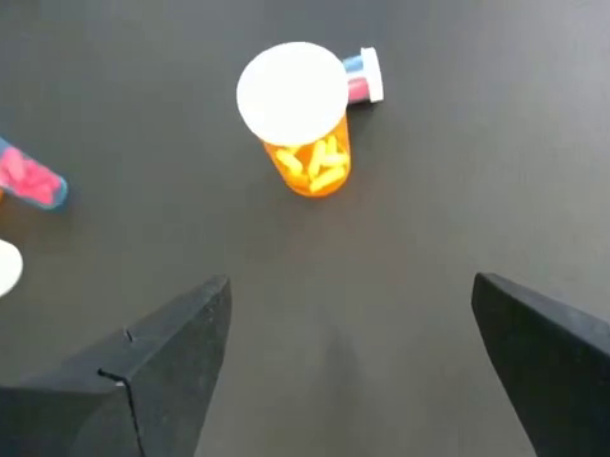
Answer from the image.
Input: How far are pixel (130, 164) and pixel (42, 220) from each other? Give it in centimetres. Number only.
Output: 6.1
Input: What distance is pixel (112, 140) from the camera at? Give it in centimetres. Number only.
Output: 26.1
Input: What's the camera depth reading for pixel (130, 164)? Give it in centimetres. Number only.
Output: 25.2
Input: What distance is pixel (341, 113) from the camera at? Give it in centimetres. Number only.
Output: 16.0
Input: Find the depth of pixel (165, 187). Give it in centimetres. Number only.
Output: 24.1
